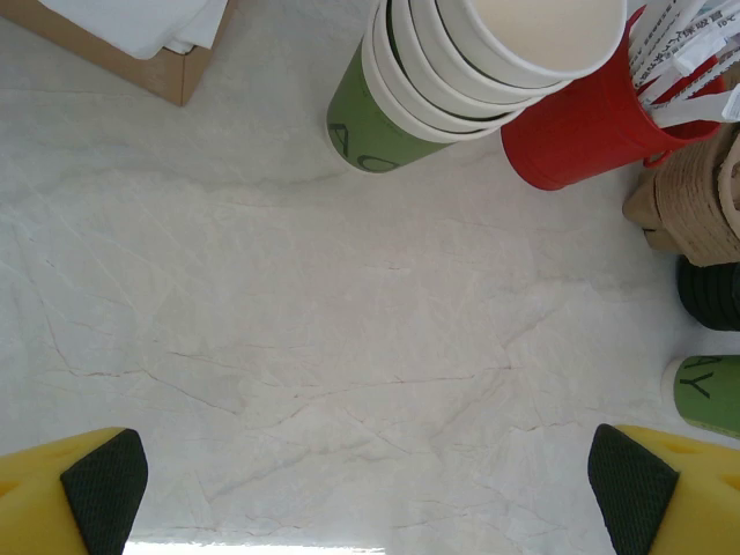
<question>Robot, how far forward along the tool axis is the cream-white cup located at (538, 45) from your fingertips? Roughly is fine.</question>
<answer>~12 cm</answer>
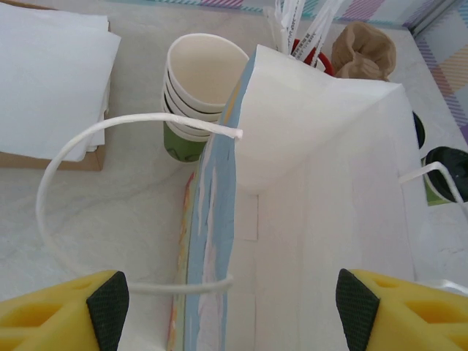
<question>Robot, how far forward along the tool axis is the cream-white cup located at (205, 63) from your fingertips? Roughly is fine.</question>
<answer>~27 cm</answer>
